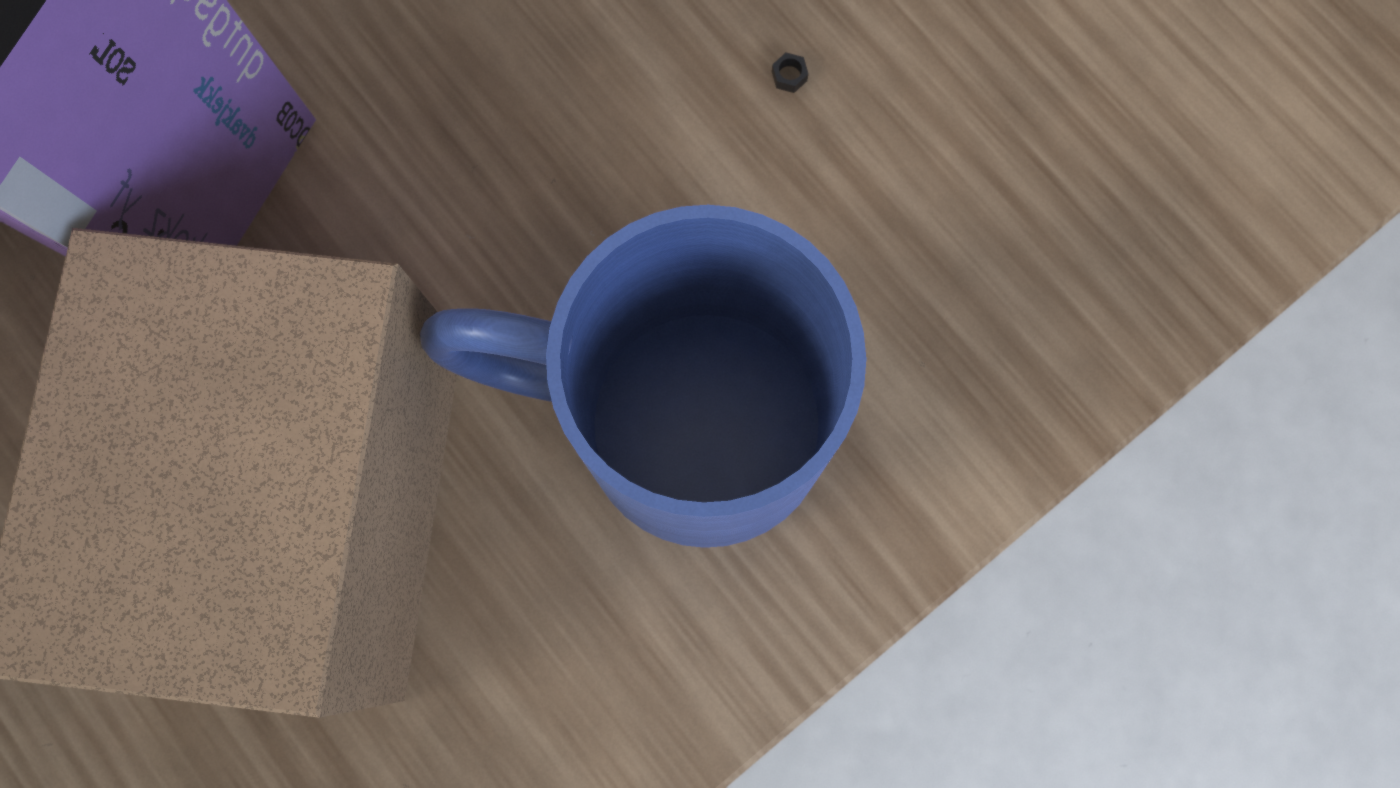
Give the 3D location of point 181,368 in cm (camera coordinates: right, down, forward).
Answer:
(-11.5, -0.6, 27.0)

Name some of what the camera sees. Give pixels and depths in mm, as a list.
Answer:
- mug (685, 369): 342 mm
- box (225, 479): 265 mm

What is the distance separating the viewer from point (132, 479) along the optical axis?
0.265 meters

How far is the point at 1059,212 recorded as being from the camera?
1.165ft

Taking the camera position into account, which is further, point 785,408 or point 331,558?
point 785,408

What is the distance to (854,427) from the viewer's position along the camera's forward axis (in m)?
0.343

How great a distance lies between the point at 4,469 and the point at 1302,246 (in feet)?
1.234

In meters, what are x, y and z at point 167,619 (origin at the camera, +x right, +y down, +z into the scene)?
(-0.114, 0.048, 0.259)

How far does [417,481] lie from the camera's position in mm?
315

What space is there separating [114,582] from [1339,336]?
40.82 inches

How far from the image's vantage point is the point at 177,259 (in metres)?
0.275

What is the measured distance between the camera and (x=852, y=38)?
366 millimetres

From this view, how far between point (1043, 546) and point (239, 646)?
33.30 inches

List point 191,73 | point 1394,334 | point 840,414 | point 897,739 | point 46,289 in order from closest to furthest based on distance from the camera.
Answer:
1. point 840,414
2. point 191,73
3. point 46,289
4. point 897,739
5. point 1394,334

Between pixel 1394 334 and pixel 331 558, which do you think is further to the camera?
pixel 1394 334

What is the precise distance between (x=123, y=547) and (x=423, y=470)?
0.257 feet

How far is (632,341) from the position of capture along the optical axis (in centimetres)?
34.2

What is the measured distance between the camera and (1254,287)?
35.0cm
